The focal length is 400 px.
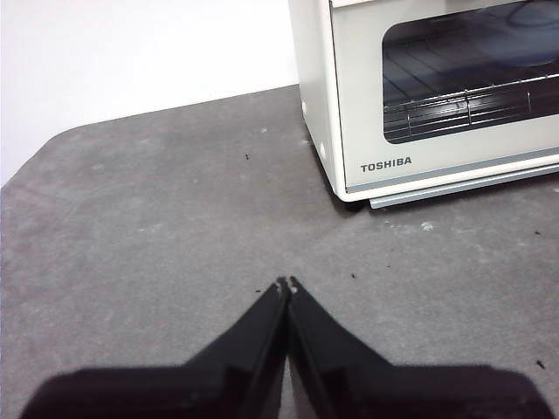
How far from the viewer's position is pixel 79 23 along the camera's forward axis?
620 millimetres

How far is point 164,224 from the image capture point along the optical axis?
39.7 centimetres

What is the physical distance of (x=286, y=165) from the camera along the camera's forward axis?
1.519ft

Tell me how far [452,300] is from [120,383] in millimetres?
250

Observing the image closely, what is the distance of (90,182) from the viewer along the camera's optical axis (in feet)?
1.66

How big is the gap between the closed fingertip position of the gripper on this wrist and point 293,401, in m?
0.13

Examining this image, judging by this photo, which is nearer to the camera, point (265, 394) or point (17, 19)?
point (265, 394)

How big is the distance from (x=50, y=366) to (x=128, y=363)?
0.06m

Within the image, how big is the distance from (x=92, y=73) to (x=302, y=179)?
45.3cm

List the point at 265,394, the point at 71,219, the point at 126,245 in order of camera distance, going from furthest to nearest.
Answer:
1. the point at 71,219
2. the point at 126,245
3. the point at 265,394

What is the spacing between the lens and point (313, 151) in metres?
0.48

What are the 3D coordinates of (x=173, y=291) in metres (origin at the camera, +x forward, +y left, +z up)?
(0.314, 0.089, -0.065)

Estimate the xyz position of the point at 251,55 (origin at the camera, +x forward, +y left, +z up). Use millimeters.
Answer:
(675, 58, 263)

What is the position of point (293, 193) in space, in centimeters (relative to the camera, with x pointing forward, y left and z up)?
(40.9, -0.7, 1.7)

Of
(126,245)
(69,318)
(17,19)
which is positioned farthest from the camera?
(17,19)

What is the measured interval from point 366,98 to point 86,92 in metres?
0.56

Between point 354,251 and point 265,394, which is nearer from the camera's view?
point 265,394

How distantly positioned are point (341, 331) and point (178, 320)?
0.22 m

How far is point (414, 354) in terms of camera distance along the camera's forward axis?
0.23 m

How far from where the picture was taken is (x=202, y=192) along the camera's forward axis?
1.446ft

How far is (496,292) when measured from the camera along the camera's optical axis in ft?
0.86

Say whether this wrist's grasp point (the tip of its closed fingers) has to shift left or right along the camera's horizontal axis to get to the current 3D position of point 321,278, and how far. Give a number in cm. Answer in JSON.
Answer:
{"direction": "right", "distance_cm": 2.6}

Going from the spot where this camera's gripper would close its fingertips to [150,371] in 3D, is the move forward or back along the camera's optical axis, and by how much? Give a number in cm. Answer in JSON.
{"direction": "back", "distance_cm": 6.6}

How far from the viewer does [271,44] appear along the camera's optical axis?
2.197 ft

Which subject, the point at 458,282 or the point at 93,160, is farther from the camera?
the point at 93,160

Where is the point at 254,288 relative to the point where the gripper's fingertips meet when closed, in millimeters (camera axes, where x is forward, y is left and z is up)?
(179, 25, -30)

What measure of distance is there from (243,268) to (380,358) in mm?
249
